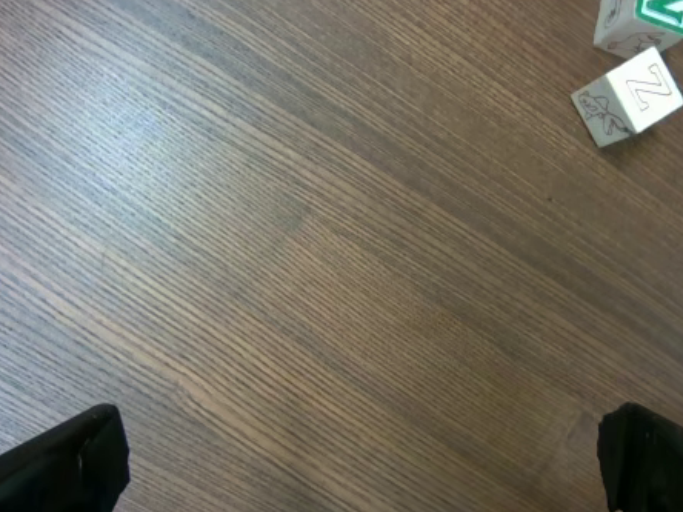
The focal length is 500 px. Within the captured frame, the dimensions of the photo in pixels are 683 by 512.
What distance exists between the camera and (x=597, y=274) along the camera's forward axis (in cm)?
24.3

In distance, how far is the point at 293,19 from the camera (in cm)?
23.1

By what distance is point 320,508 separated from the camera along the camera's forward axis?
22.2 cm

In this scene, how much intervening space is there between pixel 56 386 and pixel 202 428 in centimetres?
6.1

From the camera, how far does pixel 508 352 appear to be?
0.235 meters

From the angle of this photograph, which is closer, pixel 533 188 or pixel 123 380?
pixel 123 380

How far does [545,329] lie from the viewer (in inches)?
9.37

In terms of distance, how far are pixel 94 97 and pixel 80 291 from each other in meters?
0.083

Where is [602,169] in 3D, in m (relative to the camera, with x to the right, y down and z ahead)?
(0.133, -0.044, 0.246)

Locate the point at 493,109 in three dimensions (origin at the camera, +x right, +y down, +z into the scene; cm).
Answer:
(7.5, -7.2, 24.1)

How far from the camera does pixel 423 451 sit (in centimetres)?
22.8

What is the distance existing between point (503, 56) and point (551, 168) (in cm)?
6.1

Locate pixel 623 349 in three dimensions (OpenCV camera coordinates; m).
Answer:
(0.143, 0.047, 0.243)

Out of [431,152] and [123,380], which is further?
[431,152]

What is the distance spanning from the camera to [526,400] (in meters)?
0.235

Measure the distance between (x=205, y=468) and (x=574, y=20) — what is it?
279 millimetres

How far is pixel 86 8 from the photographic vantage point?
0.221m

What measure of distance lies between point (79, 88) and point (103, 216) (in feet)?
0.183

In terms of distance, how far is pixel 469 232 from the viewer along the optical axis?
0.775 ft

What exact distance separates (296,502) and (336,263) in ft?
0.349
